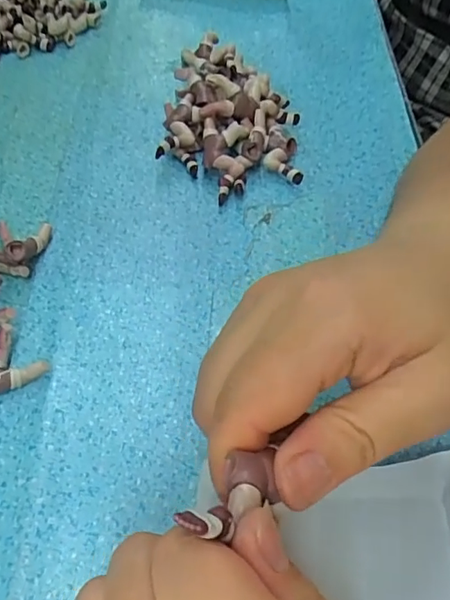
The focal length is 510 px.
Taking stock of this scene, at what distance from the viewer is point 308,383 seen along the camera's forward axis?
140 mm

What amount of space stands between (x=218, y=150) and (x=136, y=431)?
0.175 metres

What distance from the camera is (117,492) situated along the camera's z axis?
20.6 centimetres

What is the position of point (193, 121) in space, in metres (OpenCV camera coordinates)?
(-0.023, -0.108, 0.330)

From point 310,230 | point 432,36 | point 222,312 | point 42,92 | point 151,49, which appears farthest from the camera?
point 432,36

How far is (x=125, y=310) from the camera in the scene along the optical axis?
259mm

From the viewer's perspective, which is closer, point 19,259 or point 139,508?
point 139,508

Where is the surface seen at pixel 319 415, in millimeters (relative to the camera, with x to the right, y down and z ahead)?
(25, 33, 145)

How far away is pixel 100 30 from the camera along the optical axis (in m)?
0.407

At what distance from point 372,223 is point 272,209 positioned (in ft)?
0.192

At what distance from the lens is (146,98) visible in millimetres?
362

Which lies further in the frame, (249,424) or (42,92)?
(42,92)

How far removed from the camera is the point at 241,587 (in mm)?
107

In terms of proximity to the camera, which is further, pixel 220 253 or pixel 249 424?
pixel 220 253

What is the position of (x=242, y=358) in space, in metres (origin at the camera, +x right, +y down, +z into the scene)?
(0.004, 0.018, 0.151)

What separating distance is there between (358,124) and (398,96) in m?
0.045

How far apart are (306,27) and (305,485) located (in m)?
0.393

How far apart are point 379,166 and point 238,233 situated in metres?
0.108

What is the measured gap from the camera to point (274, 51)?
0.405 metres

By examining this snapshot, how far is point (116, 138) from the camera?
336mm

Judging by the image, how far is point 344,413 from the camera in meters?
0.145

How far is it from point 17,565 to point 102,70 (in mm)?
329

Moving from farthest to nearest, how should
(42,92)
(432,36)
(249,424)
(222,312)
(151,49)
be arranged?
(432,36) → (151,49) → (42,92) → (222,312) → (249,424)
